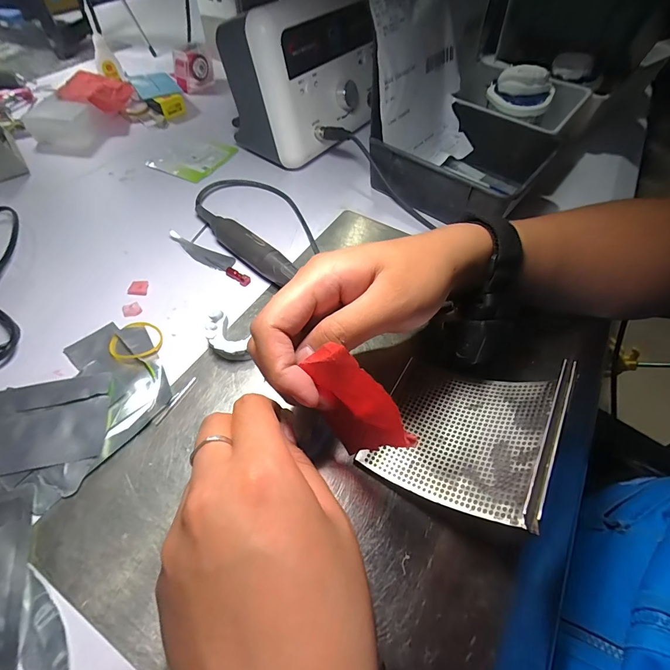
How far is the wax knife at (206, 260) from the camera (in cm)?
36.4
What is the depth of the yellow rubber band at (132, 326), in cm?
30.3
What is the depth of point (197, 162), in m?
0.471
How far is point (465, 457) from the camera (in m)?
0.235
